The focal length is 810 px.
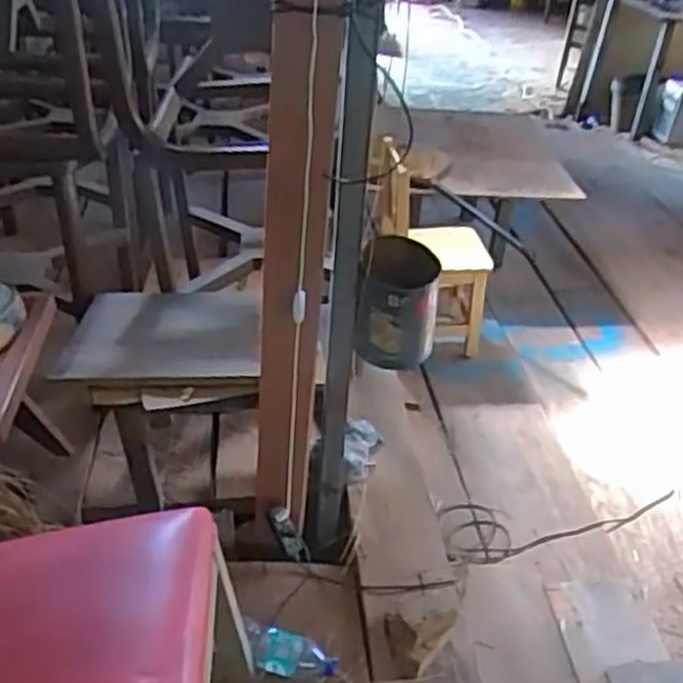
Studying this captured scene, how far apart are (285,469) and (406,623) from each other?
497 millimetres

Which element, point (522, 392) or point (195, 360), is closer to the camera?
point (195, 360)

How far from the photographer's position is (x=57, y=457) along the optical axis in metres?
1.940

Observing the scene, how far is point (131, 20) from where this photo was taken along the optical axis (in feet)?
8.809

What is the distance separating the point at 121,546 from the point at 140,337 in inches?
27.34

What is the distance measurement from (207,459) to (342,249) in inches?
29.62

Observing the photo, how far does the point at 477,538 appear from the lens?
1818mm

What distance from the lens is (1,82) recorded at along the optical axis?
7.434 ft

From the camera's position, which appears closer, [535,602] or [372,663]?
[372,663]

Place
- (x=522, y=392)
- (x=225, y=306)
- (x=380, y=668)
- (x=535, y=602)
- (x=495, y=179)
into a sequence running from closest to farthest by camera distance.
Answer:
(x=380, y=668)
(x=535, y=602)
(x=225, y=306)
(x=522, y=392)
(x=495, y=179)

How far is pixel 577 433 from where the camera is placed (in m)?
2.125

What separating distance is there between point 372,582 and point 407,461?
403 millimetres

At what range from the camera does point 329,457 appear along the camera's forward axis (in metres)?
1.717

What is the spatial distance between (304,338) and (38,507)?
25.07 inches

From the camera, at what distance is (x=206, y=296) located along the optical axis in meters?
1.898

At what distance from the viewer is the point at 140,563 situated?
3.742 feet

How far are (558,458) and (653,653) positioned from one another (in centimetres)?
59.7

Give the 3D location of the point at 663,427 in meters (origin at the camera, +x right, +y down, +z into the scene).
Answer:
(0.885, 0.237, 2.185)

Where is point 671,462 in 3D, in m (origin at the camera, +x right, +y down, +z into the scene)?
(0.862, 0.315, 2.068)

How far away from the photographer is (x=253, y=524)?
186.0 centimetres

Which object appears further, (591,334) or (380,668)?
(591,334)

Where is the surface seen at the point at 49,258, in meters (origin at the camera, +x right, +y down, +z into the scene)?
(-0.784, -0.221, 2.238)

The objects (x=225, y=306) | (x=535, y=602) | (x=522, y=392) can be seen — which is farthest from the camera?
(x=522, y=392)
